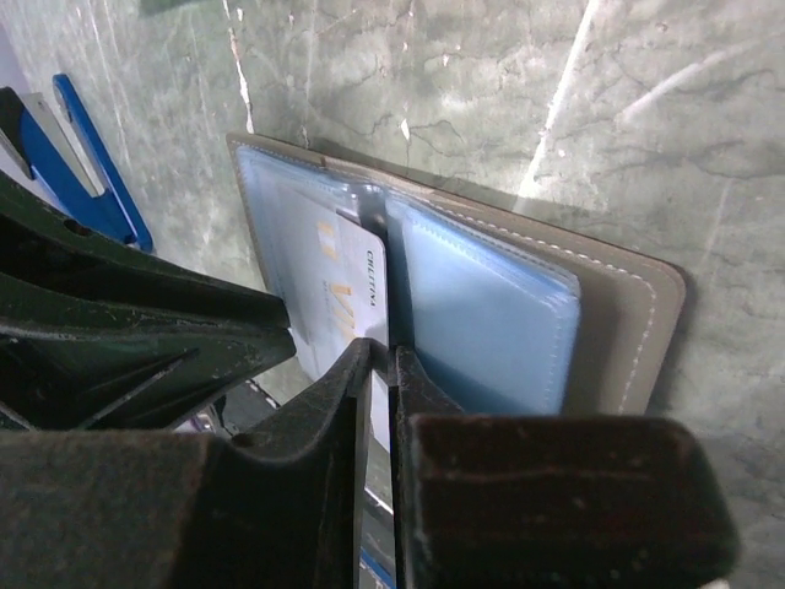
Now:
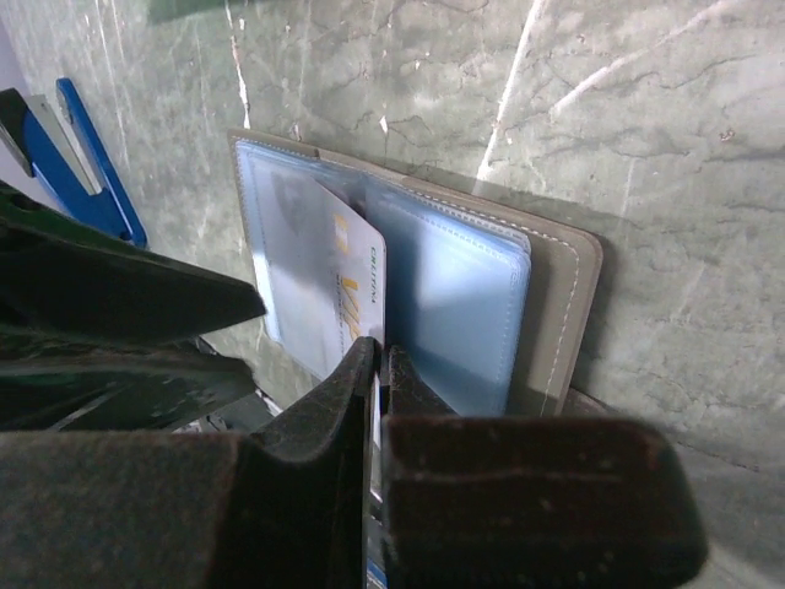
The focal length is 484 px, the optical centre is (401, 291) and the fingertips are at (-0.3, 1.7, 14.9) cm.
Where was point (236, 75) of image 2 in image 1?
[236, 71]
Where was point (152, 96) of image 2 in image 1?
[149, 93]
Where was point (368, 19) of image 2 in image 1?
[385, 6]
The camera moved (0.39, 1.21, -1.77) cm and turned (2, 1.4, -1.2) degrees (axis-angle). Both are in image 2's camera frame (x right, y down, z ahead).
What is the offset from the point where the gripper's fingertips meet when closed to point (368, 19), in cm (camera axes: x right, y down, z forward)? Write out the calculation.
Same point in image 1: (385, 6)
Lens distortion: small
Corrected for the turn = (385, 6) rotated by (-2, -1.4, 1.2) degrees = (379, 28)
Parallax in x = 379 − 368 = 11 px
Pixels from centre = 379 − 401 = -22 px
Depth = (focal length × move right − pixels from centre × move ahead) / parallax = (484 × 0.39 − (-22) × (-1.77)) / 11 = (188.76 − 38.94) / 11 = 149.82 / 11 = 13.6 cm
Right of the camera = (x − centre x) × depth / focal length = (368 − 401) × 13.6 / 484 = -0.9 cm
Down from the camera = (y − centre y) × depth / focal length = (19 − 291) × 13.6 / 484 = -7.6 cm
From the fingertips = (right, down, depth) − fingertips = (-0.9, -7.6, 13.6) − (-0.3, 1.7, 14.9) = (-0.6, -9.3, -1.3) cm
Between the fingers? no
